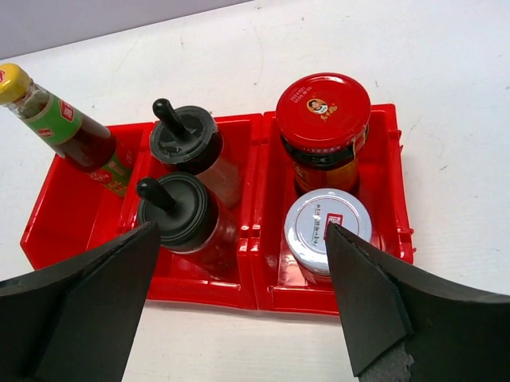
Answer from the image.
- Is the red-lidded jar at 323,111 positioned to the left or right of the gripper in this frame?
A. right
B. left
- A
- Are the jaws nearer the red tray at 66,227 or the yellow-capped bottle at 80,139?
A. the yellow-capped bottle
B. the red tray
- A
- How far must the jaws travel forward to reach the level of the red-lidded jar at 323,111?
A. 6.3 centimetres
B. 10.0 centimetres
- B
